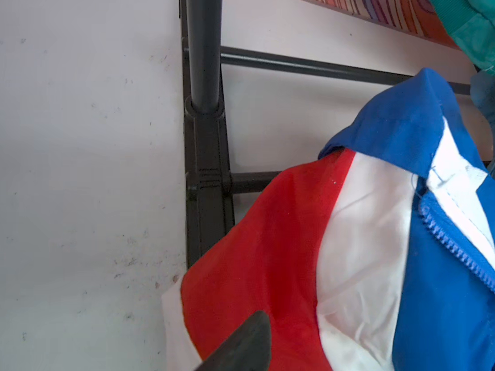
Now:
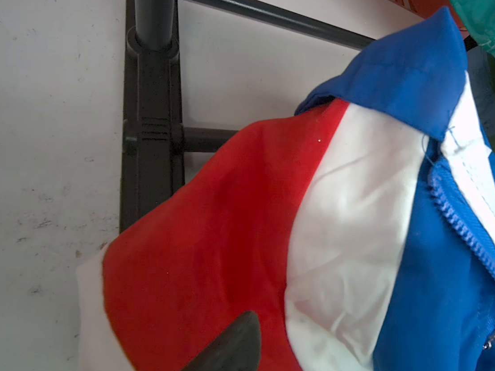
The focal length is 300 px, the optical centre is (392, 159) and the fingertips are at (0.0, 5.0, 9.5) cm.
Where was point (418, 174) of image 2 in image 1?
[412, 205]
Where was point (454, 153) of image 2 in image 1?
[438, 186]
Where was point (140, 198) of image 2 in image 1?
[201, 236]
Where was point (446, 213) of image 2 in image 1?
[437, 235]
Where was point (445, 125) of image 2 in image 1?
[428, 165]
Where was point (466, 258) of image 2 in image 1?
[463, 272]
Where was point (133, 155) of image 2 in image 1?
[194, 201]
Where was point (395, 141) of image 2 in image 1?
[393, 179]
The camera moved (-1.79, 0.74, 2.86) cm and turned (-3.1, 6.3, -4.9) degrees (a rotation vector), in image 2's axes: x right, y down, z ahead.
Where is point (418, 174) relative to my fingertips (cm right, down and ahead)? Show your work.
In image 1: (412, 205)
Lens distortion: small
With the camera's turn undone = (412, 205) rotated by (3.1, -6.3, 4.9) degrees = (376, 189)
Disparity in x = 376 − 418 = -42 px
Pixels from centre = 376 − 392 = -16 px
Depth = (focal length × move right − pixels from centre × move ahead) / disparity = (300 × (-1.79) − (-16) × 2.86) / (-42) = (-537 − (-45.76)) / (-42) = -491.24 / (-42) = 11.7 cm
Right of the camera = (x − centre x) × depth / focal length = (418 − 392) × 11.7 / 300 = 1.0 cm
Down from the camera = (y − centre y) × depth / focal length = (174 − 159) × 11.7 / 300 = 0.6 cm
Offset = (right, down, depth) − fingertips = (1.0, 0.6, 11.7) − (0.0, 5.0, 9.5) = (1.0, -4.4, 2.2) cm
Is that point where the fingertips would close? no
